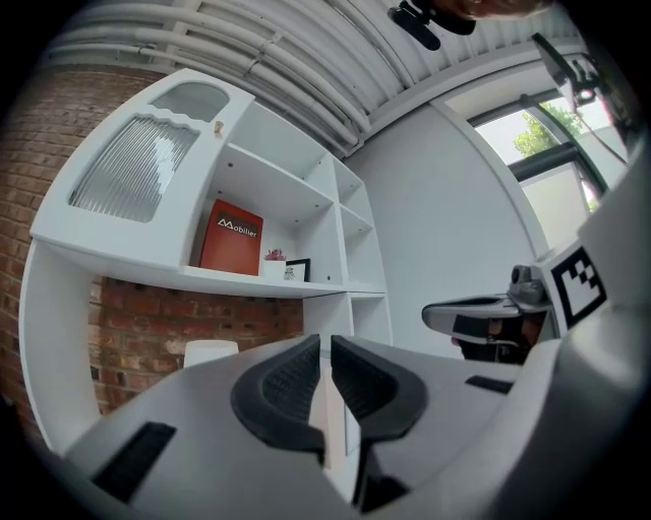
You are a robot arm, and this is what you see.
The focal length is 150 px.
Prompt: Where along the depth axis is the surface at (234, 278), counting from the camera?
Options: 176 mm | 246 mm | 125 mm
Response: 246 mm

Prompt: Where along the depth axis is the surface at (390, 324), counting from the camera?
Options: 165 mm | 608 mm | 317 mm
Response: 608 mm

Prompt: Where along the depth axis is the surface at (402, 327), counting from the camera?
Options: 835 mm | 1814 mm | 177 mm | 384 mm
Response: 835 mm

